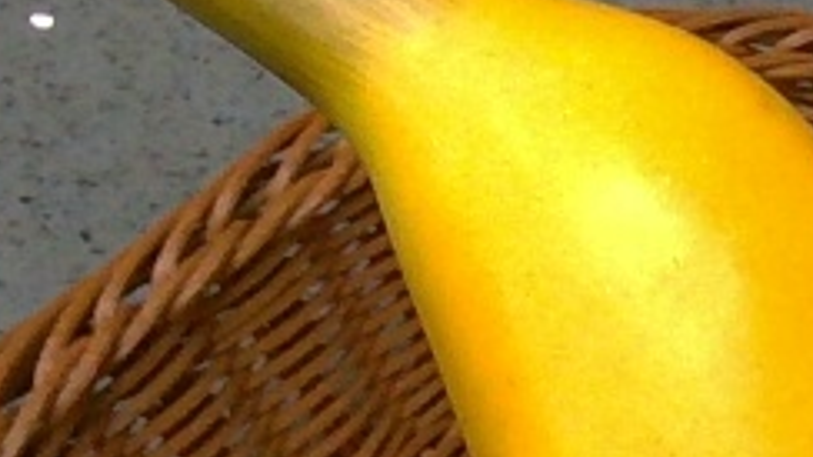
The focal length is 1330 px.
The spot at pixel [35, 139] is 0 mm above the counter.
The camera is 237 mm above the counter.
